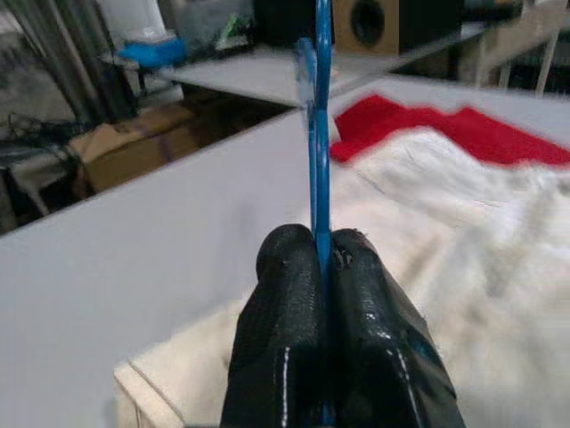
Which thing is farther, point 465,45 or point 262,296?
point 465,45

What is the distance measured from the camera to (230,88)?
859mm

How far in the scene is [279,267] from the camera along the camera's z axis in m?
0.072

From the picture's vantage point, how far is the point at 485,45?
3.259ft

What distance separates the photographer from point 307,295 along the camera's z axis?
0.214 feet

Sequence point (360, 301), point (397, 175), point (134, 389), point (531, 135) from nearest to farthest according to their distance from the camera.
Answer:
point (360, 301), point (134, 389), point (397, 175), point (531, 135)

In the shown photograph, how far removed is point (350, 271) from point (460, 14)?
1.070 meters

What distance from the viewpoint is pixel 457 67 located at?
1.027 metres

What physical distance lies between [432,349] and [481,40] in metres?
1.157

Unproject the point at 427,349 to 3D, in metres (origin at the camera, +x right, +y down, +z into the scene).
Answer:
(0.023, 0.023, 0.061)

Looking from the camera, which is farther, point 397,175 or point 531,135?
point 531,135

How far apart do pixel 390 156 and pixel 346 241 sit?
0.860 feet

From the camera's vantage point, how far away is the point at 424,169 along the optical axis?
31.1cm

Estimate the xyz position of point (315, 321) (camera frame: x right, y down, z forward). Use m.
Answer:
(0.005, 0.018, 0.062)

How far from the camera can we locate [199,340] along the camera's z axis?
0.220 m

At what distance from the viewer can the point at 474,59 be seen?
1.013 meters

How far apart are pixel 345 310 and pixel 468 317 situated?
139 mm

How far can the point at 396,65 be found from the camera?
82.1cm

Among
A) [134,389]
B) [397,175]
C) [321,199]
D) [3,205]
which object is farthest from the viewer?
[3,205]

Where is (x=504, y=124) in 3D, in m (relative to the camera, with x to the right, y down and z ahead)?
(0.266, -0.112, 0.444)

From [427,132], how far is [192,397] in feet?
1.001

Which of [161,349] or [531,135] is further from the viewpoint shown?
[531,135]
